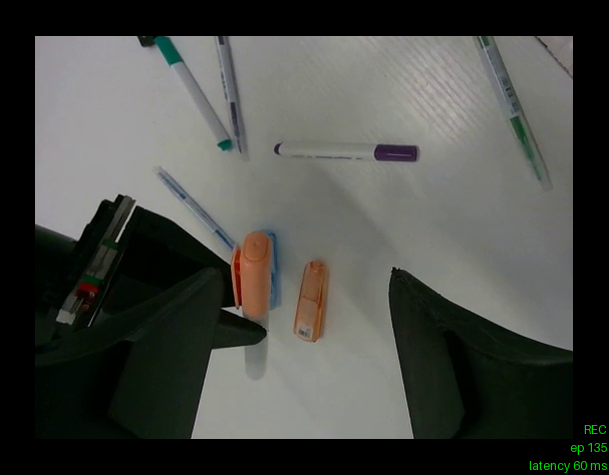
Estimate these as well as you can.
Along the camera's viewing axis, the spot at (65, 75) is 46 centimetres out.
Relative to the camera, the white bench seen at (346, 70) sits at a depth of 30 centimetres.
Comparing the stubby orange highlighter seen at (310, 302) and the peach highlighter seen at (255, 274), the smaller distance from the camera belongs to the peach highlighter.
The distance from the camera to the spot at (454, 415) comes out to 8 centimetres.
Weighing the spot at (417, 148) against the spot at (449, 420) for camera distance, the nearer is the spot at (449, 420).
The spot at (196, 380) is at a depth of 13 centimetres.
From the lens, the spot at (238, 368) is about 47 centimetres away.
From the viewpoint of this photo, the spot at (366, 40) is 28 centimetres away.
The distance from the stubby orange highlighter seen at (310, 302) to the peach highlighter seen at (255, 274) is 20 centimetres.
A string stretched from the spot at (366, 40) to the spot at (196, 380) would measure 26 centimetres.
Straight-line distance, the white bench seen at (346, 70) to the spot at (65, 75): 36 centimetres.
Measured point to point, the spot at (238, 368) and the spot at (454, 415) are 42 centimetres apart.
